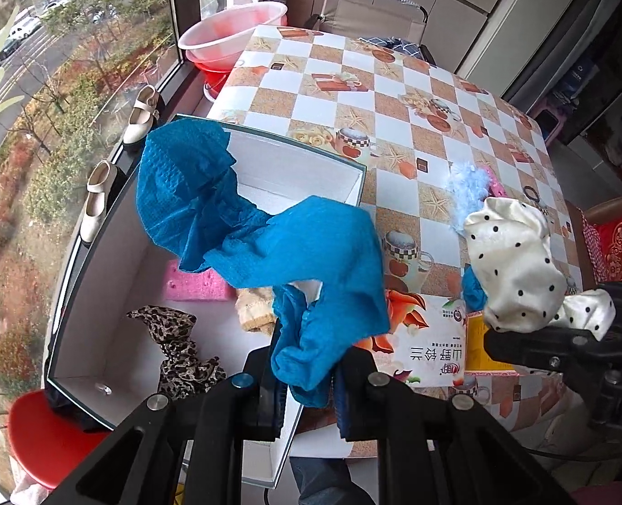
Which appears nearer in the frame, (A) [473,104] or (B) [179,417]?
(B) [179,417]

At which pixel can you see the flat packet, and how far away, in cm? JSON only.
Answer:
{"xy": [424, 346], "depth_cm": 23.0}

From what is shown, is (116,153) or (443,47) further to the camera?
(443,47)

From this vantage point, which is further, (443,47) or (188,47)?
(443,47)

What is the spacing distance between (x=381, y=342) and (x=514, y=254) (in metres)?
0.16

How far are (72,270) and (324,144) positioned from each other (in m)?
0.74

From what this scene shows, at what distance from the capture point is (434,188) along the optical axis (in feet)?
1.25

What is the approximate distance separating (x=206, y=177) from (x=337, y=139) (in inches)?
12.98

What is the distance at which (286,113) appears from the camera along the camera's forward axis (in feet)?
1.26

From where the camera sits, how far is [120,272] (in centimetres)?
23.3

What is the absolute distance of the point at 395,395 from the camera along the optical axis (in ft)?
0.23

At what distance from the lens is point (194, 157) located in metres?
0.09

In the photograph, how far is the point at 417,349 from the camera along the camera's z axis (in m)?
0.23

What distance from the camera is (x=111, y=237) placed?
0.20 m

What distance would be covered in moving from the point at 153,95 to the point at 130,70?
73.45 inches

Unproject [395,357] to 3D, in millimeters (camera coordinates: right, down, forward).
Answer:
(74, 92, 223)

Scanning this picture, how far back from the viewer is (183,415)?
0.06m

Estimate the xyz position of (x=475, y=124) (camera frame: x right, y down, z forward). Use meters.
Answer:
(0.345, -0.270, 0.468)
